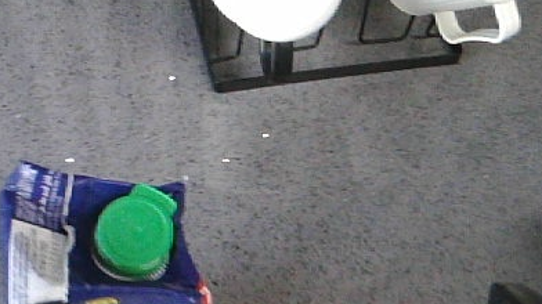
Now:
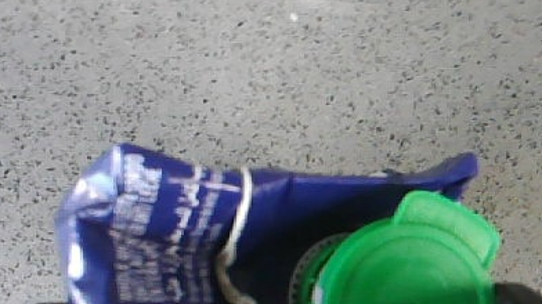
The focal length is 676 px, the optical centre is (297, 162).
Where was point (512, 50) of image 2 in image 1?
[325, 204]
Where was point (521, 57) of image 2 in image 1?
[331, 208]
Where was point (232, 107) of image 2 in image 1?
hidden
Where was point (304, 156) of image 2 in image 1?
hidden
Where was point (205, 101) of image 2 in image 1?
hidden
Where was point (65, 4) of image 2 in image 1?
hidden
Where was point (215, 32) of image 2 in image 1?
hidden
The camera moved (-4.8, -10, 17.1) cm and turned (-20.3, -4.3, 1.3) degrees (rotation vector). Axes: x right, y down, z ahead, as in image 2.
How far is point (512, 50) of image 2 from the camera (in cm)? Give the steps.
In image 1: (325, 204)
Lens distortion: small
With the camera's turn undone = (325, 204) rotated by (20.3, 4.3, -1.3) degrees = (377, -43)
Shift in x = 377 - 512 = -135 px
Pixels from centre = 377 - 297 = 80 px
Depth = (focal length · move right - pixels from centre · move ahead) / shift = (676 · (-4.8) - 80 · 17.1) / (-135) = (-3244.8 - 1368) / (-135) = -4612.8 / (-135) = 34.2 cm
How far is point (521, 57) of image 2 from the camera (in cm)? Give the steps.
In image 1: (331, 208)
Lens distortion: small
With the camera's turn undone = (331, 208) rotated by (20.3, 4.3, -1.3) degrees = (383, -39)
Shift in x = 383 - 521 = -138 px
Pixels from centre = 383 - 297 = 86 px
Depth = (focal length · move right - pixels from centre · move ahead) / shift = (676 · (-4.8) - 86 · 17.1) / (-138) = (-3244.8 - 1470.6) / (-138) = -4715.4 / (-138) = 34.2 cm
